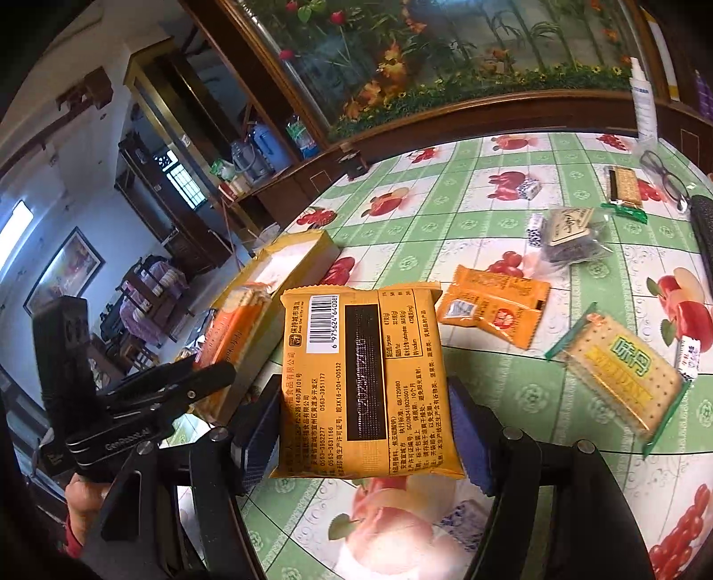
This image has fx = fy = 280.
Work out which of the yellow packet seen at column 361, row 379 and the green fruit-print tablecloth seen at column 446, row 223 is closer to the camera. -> The yellow packet.
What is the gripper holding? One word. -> Packet
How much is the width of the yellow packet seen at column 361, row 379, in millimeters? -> 65 mm.
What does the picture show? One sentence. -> A gripper holds up a packaged item above a table with a fruit-print cloth, where several other small packets, a pair of glasses and an open box are lying.
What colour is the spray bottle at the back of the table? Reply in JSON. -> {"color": "white"}
